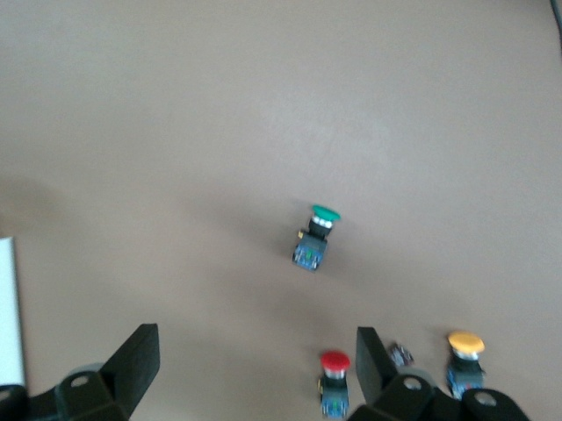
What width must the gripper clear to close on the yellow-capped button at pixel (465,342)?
roughly 38mm
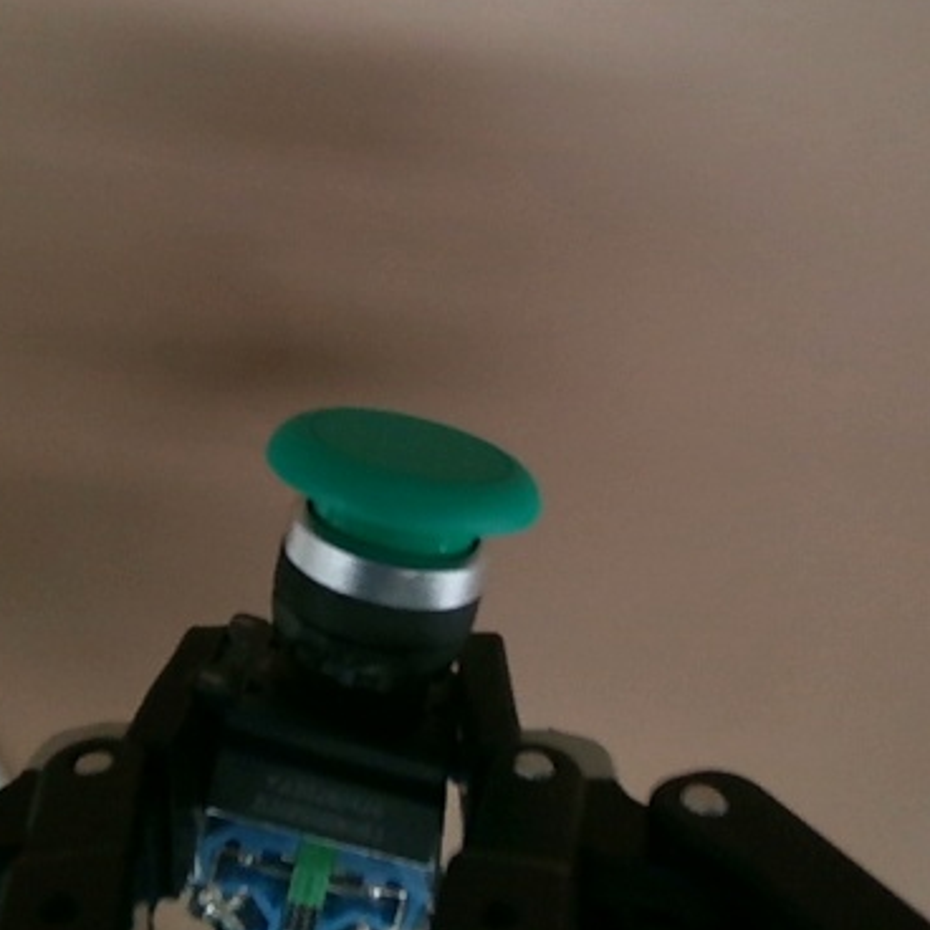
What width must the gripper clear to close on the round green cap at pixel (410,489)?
roughly 40mm
